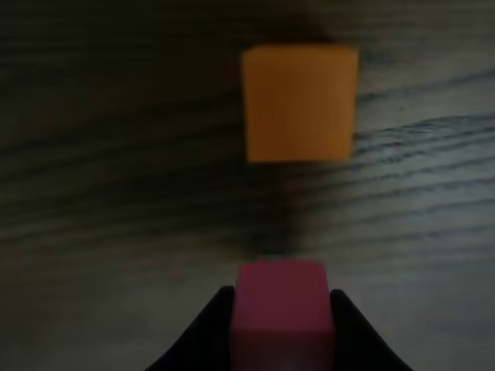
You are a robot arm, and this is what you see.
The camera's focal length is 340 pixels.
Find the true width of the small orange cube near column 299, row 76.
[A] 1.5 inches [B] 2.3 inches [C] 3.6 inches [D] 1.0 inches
[D] 1.0 inches
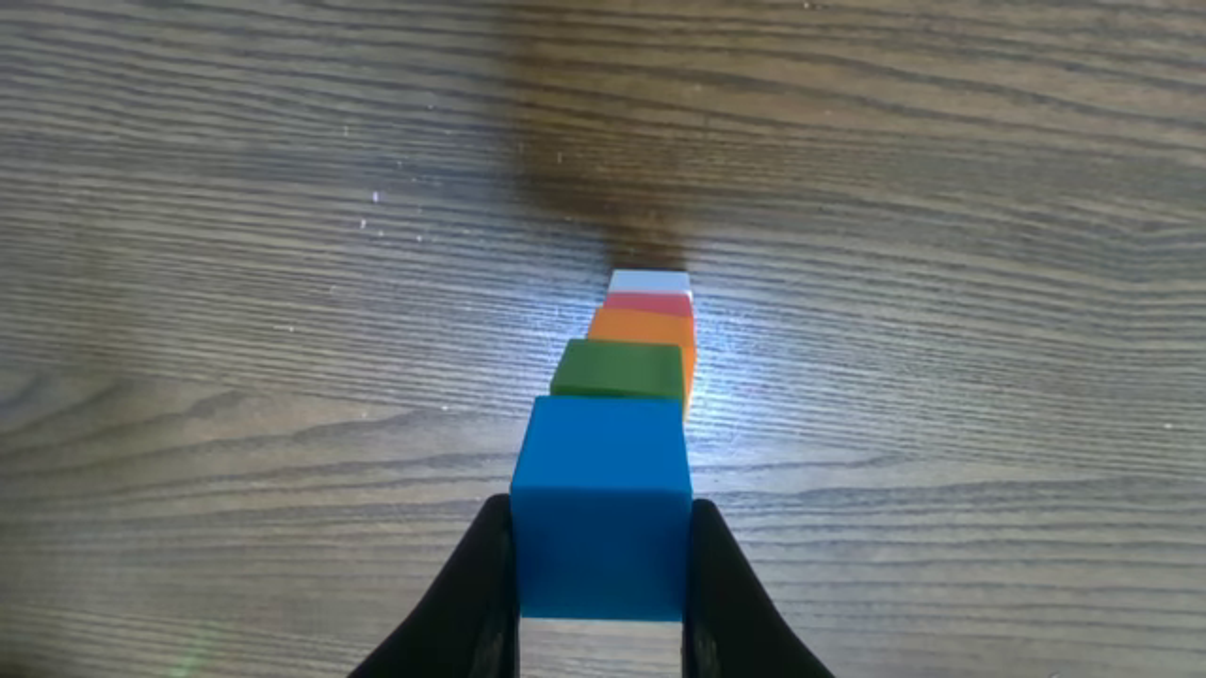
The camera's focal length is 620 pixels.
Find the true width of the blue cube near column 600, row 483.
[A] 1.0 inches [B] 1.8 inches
[A] 1.0 inches
